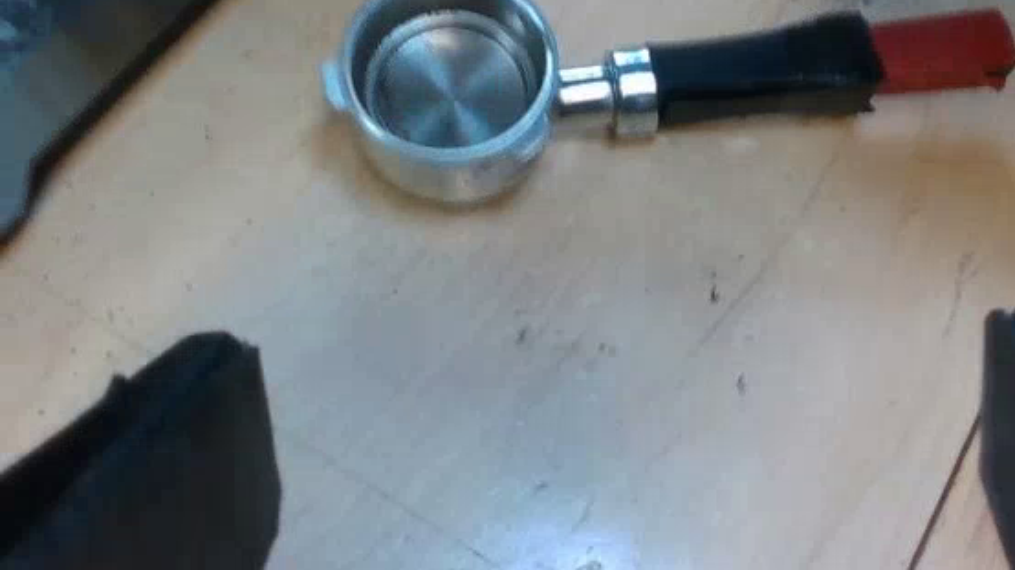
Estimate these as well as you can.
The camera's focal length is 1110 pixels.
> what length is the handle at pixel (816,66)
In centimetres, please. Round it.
Around 7 cm
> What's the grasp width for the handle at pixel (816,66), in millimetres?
Around 25 mm
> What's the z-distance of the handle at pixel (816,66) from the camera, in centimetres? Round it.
Around 34 cm
